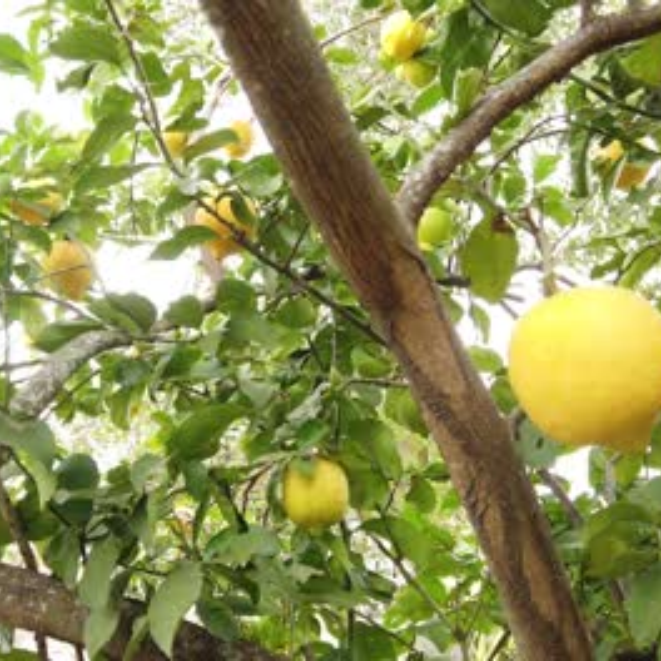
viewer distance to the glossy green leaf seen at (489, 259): 51.2 inches.
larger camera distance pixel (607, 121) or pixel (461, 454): Pixel (607, 121).
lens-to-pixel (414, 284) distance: 41.1 inches.
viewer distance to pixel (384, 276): 40.8 inches.
